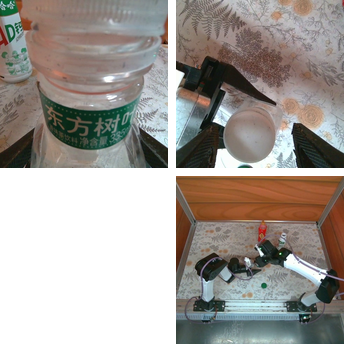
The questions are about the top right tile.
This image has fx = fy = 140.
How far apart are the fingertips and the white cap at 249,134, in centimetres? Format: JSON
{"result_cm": 0.8}
